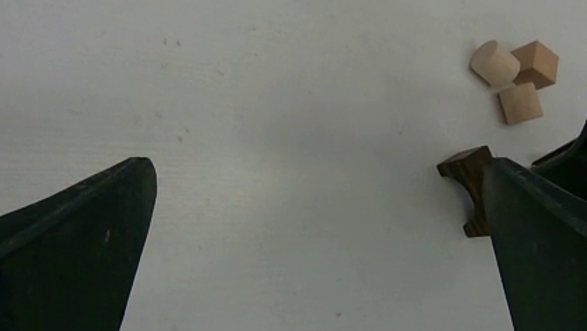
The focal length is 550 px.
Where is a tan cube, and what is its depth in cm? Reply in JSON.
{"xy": [538, 59], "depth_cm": 46.5}
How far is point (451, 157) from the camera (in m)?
0.413
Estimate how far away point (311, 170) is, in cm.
35.3
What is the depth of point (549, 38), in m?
0.530
